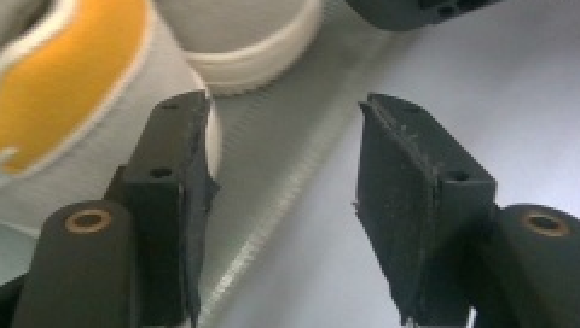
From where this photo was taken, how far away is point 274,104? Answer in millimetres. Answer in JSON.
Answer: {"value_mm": 161}
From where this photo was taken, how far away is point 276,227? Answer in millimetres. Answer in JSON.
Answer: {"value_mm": 148}
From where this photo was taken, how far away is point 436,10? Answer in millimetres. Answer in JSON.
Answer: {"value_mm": 105}
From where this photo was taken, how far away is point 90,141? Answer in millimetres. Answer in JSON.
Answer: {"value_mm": 100}
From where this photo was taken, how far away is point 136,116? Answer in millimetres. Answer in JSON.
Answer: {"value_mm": 103}
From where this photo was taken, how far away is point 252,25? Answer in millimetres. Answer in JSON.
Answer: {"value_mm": 138}
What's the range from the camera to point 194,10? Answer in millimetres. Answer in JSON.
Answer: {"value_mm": 128}
